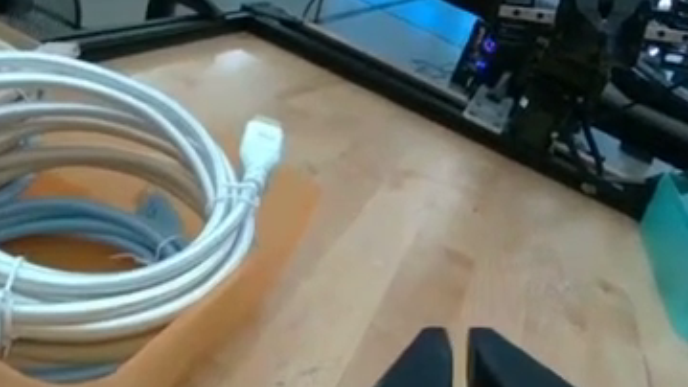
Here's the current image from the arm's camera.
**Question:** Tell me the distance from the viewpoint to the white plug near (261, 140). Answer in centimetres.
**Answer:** about 29.8 cm

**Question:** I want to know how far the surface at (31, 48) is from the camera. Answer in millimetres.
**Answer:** about 359 mm

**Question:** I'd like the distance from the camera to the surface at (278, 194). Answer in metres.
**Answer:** about 0.318 m

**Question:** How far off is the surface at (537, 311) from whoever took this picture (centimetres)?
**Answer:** about 42.5 cm

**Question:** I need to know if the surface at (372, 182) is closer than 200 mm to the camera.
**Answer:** nope

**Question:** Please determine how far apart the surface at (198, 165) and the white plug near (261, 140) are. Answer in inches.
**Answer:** about 1.3 in

